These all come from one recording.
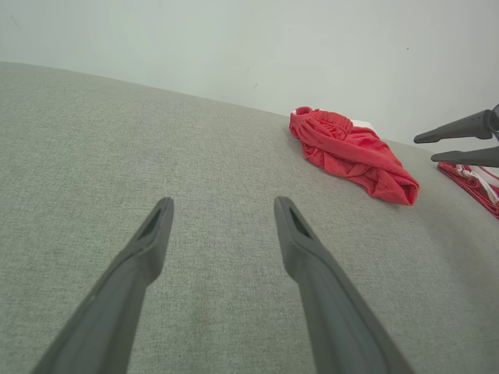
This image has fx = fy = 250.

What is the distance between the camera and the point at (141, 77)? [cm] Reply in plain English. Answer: 60.7 cm, roughly.
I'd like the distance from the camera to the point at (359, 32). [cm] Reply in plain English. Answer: Its depth is about 66.7 cm.
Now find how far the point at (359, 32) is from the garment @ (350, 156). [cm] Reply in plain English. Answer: roughly 53.2 cm
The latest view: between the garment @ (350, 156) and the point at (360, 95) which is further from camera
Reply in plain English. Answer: The point at (360, 95), it's more distant.
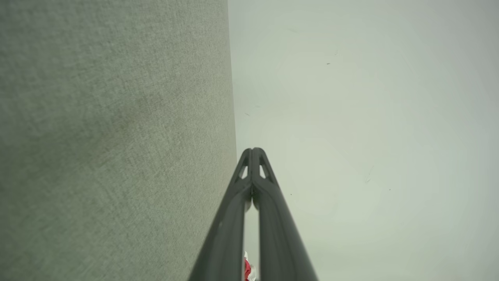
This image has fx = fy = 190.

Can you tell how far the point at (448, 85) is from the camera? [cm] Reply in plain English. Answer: I'd estimate 39.1 cm.
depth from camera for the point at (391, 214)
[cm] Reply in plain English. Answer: 50.8 cm.
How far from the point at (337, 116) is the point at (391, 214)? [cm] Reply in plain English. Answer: Approximately 32.6 cm.
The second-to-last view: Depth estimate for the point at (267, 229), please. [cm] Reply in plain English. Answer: Roughly 21.6 cm from the viewpoint.
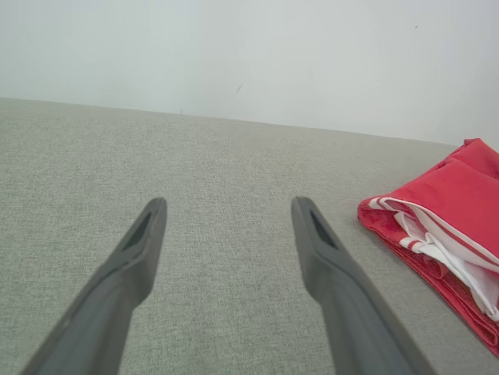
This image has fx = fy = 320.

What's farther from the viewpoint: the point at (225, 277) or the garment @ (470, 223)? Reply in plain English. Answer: I'd go with the garment @ (470, 223).
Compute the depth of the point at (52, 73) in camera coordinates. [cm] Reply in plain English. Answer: The camera is 55.6 cm from the point at (52, 73).
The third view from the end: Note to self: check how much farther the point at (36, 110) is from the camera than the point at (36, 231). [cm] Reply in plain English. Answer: by 9.2 cm
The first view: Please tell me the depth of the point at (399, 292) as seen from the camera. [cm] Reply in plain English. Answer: 22.0 cm from the camera.
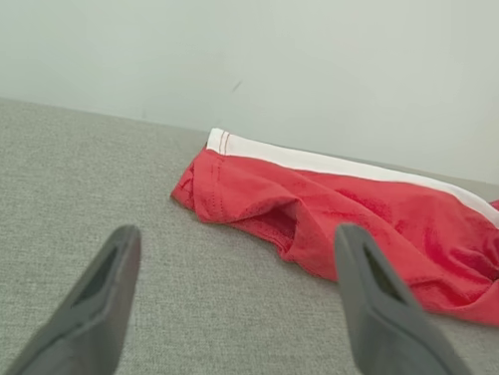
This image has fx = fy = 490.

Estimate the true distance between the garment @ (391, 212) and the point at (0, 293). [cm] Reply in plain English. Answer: That's roughly 25.2 cm.
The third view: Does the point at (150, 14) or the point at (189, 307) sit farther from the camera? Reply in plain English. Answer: The more distant is the point at (150, 14).
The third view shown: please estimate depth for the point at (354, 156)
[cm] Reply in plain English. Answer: Approximately 42.5 cm.
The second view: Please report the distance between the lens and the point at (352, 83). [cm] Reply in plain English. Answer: I'd estimate 41.3 cm.
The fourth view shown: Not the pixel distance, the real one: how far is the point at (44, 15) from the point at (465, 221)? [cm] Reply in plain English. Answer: 52.7 cm
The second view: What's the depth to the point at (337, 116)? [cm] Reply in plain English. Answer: I'd say 44.0 cm.
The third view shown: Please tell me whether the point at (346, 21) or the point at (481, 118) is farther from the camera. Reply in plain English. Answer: The point at (481, 118) is more distant.
